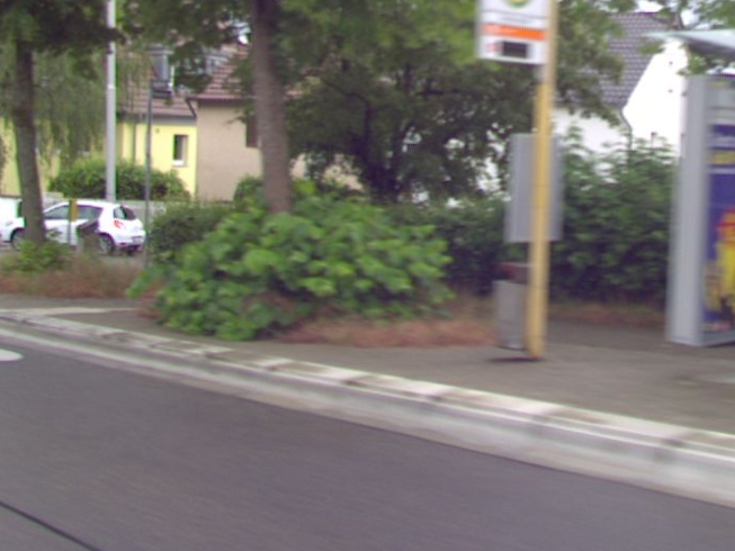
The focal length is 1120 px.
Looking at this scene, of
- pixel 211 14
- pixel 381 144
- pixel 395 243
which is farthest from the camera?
pixel 381 144

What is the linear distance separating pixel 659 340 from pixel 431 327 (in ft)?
7.63

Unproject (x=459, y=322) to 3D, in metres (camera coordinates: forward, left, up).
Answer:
(11.53, -0.96, -0.46)

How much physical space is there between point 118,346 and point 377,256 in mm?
2670

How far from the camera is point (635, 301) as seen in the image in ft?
45.3

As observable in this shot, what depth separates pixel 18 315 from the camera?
45.1 ft

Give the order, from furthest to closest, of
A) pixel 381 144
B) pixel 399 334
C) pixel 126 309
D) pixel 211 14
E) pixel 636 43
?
pixel 381 144, pixel 636 43, pixel 126 309, pixel 211 14, pixel 399 334

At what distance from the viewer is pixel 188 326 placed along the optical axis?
37.6ft

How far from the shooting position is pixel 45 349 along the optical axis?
12.4 metres

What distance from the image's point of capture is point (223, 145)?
40.4m

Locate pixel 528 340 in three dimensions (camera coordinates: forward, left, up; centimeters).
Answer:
(948, -137, -53)

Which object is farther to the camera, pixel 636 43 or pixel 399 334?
pixel 636 43

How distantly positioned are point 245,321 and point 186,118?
130 ft

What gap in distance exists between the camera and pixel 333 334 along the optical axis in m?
11.0

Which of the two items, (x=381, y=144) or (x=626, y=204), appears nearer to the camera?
(x=626, y=204)

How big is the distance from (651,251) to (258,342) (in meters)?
4.91

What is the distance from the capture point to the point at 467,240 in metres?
15.5

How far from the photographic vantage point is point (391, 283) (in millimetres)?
11840

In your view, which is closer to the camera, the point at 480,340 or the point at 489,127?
the point at 480,340

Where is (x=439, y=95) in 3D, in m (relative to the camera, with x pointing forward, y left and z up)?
(21.50, -1.43, 3.38)

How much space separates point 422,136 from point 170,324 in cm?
1110

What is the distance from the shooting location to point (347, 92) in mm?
18108

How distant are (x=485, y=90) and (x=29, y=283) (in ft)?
26.1
